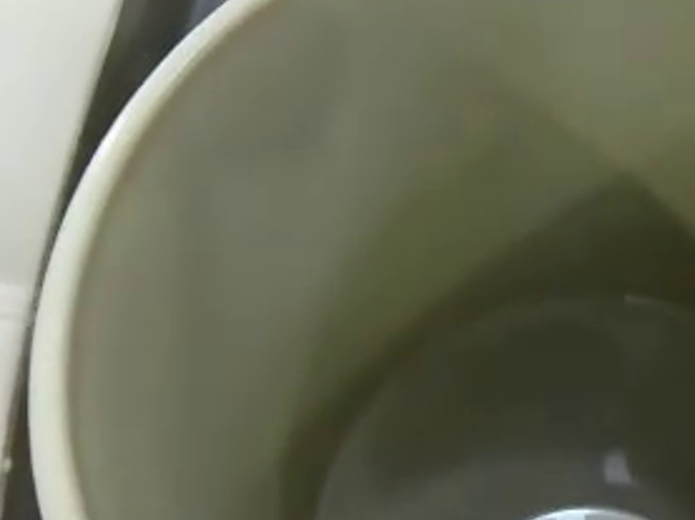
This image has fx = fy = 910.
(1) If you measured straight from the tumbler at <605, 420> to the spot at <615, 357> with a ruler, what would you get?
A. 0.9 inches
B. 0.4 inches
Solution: B.
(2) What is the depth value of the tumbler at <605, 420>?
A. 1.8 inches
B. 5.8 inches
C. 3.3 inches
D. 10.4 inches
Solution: B.
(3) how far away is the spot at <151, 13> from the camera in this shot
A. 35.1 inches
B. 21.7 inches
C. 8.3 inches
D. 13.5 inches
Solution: D.
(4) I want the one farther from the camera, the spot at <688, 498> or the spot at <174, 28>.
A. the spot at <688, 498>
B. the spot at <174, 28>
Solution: B.
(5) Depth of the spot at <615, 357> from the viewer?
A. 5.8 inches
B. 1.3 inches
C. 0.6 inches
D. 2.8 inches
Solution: A.
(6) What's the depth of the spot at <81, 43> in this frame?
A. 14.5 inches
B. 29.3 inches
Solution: A.
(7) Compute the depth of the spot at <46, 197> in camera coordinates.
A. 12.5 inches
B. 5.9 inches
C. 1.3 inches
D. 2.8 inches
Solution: A.
